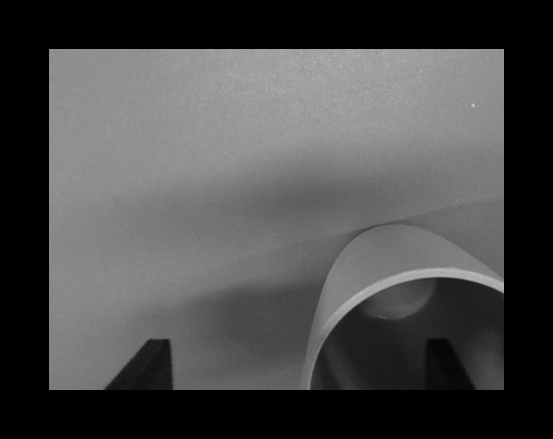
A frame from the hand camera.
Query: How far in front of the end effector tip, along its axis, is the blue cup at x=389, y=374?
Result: 3.6 cm.
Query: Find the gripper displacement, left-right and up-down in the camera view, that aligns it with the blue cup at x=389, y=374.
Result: 3.8 cm right; 2.8 cm down.
